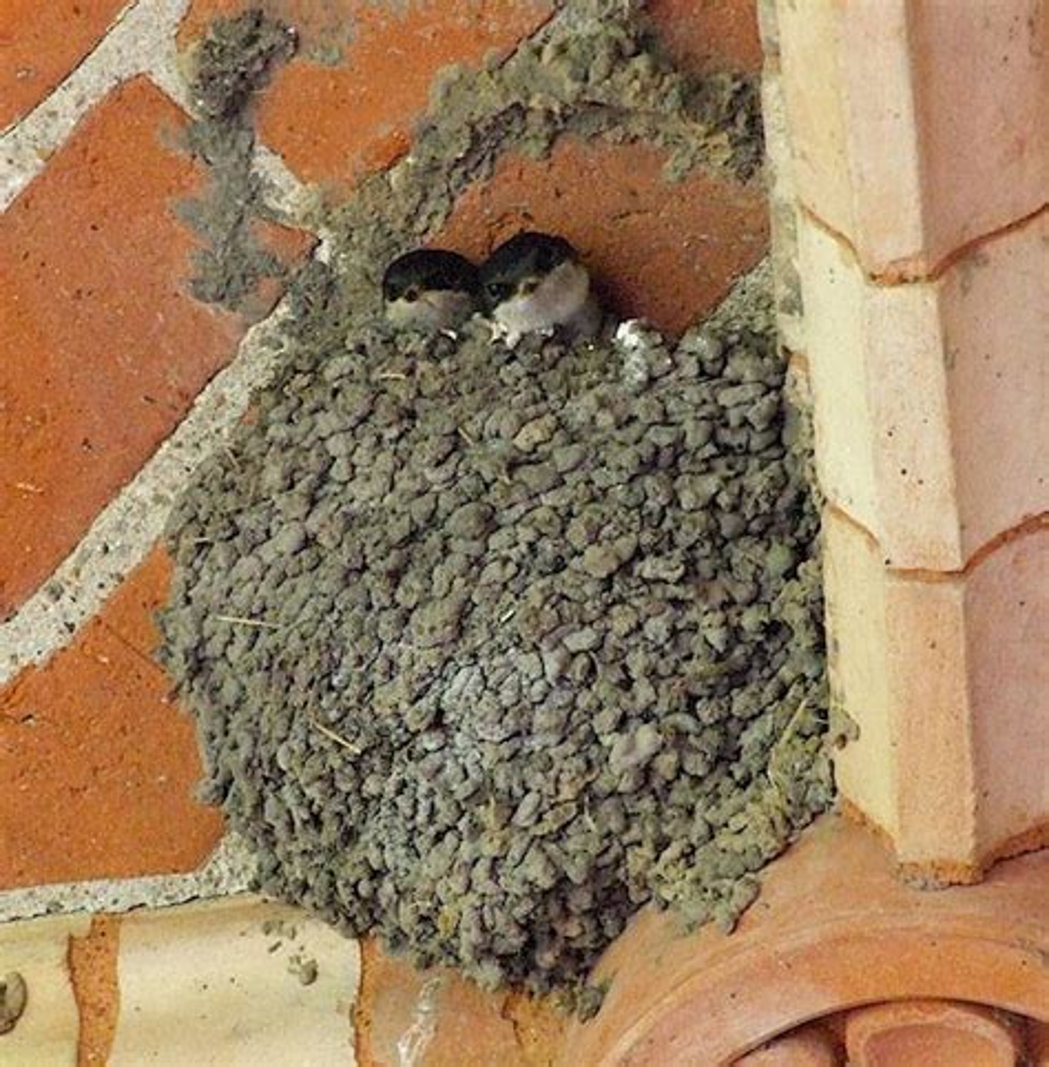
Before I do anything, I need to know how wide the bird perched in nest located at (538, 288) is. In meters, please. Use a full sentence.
The breadth of the bird perched in nest located at (538, 288) is about 0.033m.
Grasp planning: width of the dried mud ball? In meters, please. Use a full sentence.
The physical width of the dried mud ball comes out to 0.172m.
